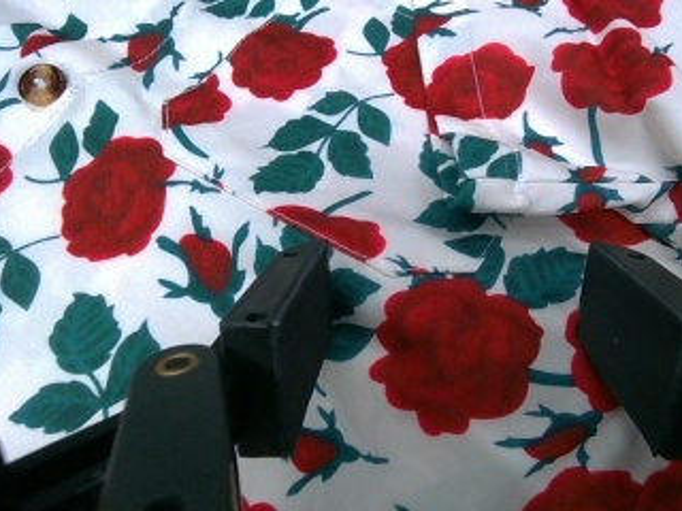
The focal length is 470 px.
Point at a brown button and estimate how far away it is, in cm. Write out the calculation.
Pixel: (43, 86)
Edge pixels: (26, 100), (57, 68)
Apparent span = sqrt((57 - 26)**2 + (100 - 68)**2) = 45 px
Real span ~ 1.3 cm
Depth = focal length * real span / apparent span = 470 * 1.3 / 45 = 13.6 cm
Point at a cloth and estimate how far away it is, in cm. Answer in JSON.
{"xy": [280, 137], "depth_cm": 12.4}
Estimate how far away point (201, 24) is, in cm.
14.8
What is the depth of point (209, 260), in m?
0.106
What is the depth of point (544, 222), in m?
0.103
